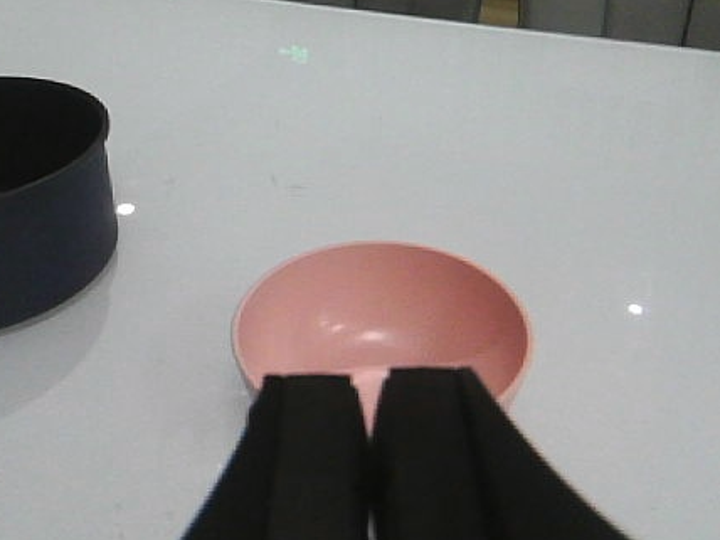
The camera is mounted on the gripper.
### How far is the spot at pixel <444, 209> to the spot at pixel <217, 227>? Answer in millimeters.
Roughly 155mm.

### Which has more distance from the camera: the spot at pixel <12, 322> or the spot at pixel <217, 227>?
The spot at pixel <217, 227>.

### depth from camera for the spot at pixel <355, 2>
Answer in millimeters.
Roughly 1398mm.

